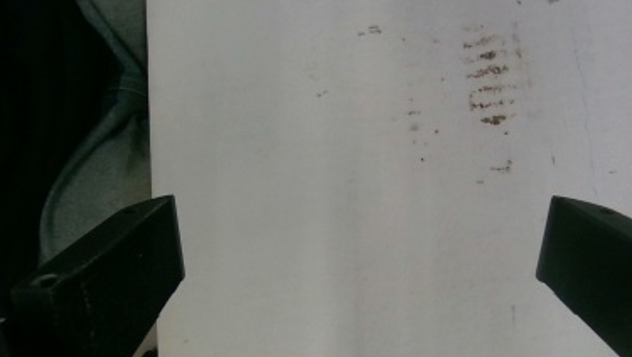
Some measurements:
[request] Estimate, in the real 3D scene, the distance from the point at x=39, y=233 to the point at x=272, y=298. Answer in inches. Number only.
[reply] 9.0
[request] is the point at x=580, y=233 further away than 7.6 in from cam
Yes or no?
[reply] no
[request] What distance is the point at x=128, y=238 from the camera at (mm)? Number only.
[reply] 73
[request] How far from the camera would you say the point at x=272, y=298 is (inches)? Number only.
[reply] 9.8
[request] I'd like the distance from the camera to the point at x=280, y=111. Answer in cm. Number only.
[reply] 26.1
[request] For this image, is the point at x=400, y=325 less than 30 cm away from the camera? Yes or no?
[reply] yes
